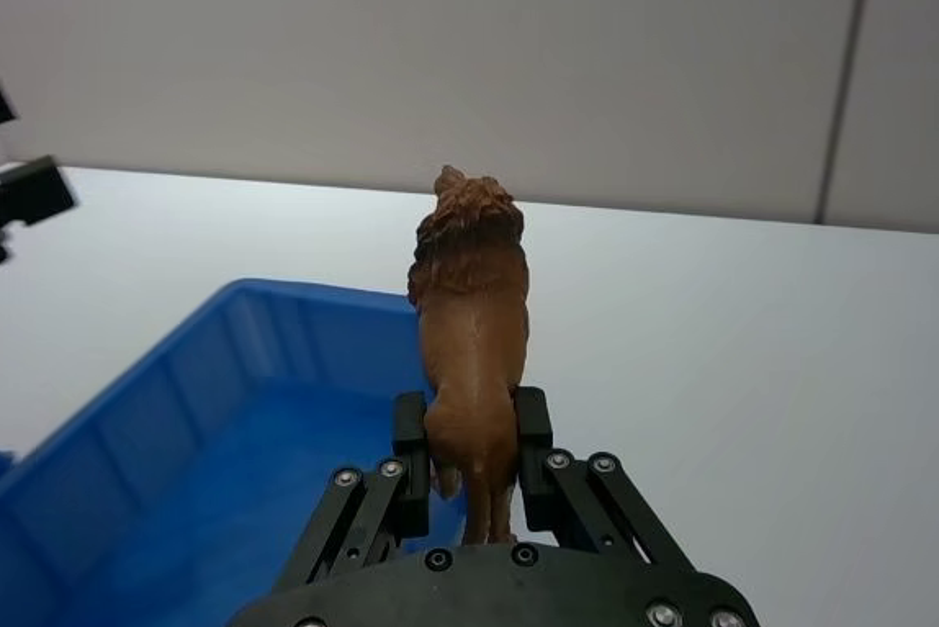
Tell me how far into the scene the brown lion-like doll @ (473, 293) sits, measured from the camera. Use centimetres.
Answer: Looks like 16.9 centimetres.
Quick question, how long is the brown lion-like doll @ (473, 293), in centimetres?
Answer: It measures roughly 8.0 centimetres.
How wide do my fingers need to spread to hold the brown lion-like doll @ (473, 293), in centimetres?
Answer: 2.7 centimetres or so.
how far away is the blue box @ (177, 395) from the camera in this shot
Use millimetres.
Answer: About 345 millimetres from the camera.
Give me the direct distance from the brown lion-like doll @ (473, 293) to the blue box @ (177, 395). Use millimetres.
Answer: About 243 millimetres.
